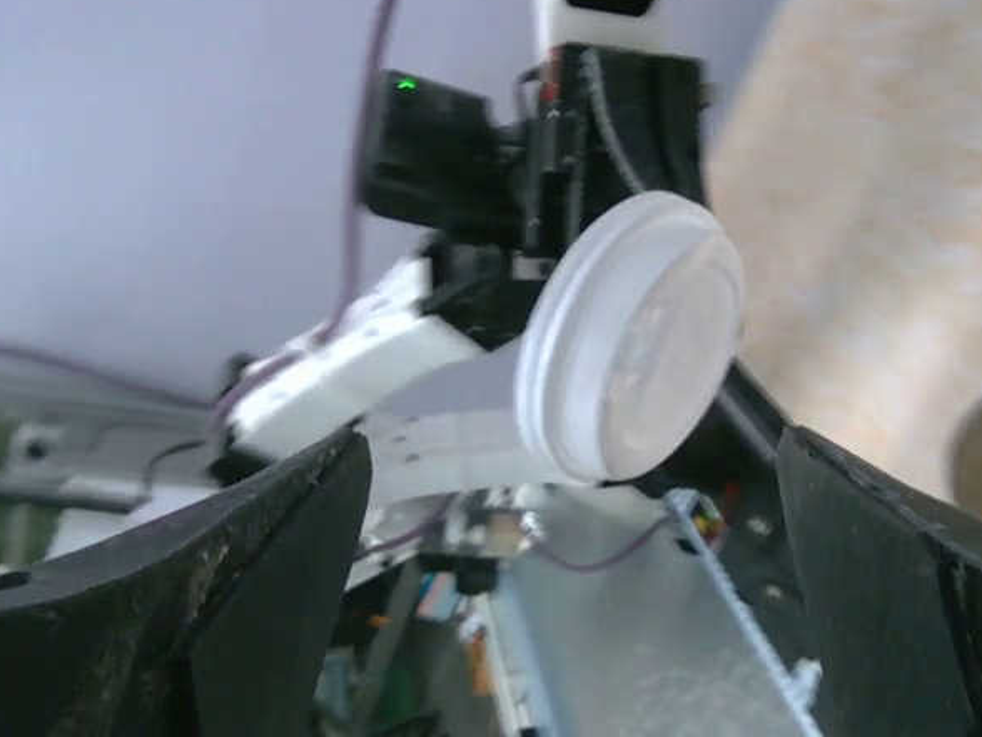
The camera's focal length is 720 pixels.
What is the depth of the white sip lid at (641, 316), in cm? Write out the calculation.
Actual size ≈ 8.4 cm
Opposite edges: (564, 476), (695, 205)
Size in the image = √((695 − 564)² + (476 − 205)²) = 301 px
Depth = focal length × actual size / size in the image = 720 × 8.4 / 301 = 20.1 cm
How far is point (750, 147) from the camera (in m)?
0.74
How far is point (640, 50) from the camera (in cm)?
31.0
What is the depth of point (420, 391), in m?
0.90
